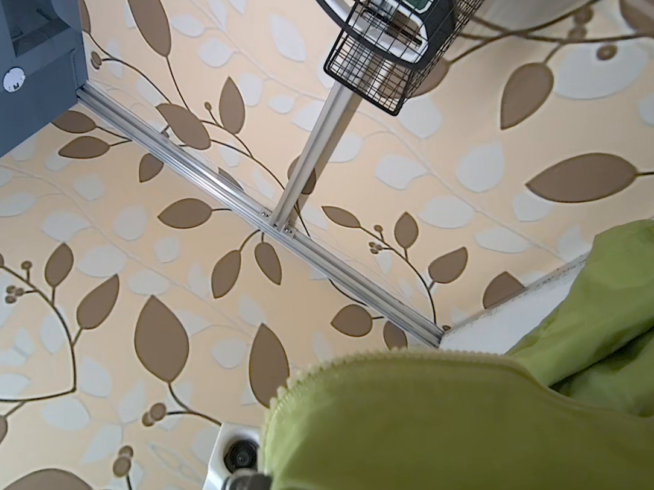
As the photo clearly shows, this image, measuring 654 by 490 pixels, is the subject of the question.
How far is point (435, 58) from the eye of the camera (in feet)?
1.300

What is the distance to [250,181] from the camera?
85.4 cm

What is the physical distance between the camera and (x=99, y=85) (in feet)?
2.790

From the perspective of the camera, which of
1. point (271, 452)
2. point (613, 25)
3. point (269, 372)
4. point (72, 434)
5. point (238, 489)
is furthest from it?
point (269, 372)

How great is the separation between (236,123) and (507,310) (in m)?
0.569

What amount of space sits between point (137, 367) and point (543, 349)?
1.957 feet

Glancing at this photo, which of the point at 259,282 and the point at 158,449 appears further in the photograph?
the point at 259,282

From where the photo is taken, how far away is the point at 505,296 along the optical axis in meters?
0.772

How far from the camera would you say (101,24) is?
28.96 inches

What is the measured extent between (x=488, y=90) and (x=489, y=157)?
0.093m

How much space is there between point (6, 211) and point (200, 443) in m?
0.539

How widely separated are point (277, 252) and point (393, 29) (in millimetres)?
561

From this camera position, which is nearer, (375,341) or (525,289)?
(525,289)

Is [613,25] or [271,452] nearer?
[271,452]

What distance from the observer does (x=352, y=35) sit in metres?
0.398

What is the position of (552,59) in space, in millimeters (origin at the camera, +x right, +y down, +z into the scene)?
(251, -196, 509)

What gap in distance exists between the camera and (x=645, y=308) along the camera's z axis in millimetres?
375

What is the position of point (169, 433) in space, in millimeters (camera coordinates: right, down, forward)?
(-264, 295, 634)

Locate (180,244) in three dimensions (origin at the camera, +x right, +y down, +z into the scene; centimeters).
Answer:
(-30.3, 0.0, 80.2)

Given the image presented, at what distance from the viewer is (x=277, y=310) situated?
0.820m

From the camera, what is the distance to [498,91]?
0.552 m

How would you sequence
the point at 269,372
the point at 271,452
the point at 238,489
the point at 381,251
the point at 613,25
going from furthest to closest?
the point at 381,251 > the point at 269,372 > the point at 613,25 > the point at 238,489 > the point at 271,452

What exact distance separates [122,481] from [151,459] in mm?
49
